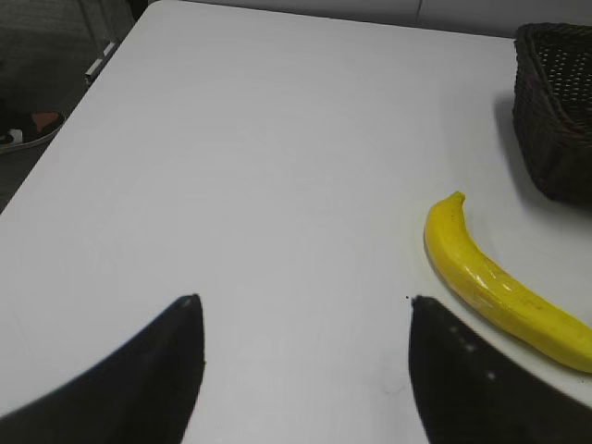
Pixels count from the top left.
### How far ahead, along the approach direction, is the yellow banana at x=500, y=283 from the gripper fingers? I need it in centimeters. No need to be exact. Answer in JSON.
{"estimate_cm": 22}

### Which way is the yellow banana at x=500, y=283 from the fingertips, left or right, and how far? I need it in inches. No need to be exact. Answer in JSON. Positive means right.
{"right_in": 6}

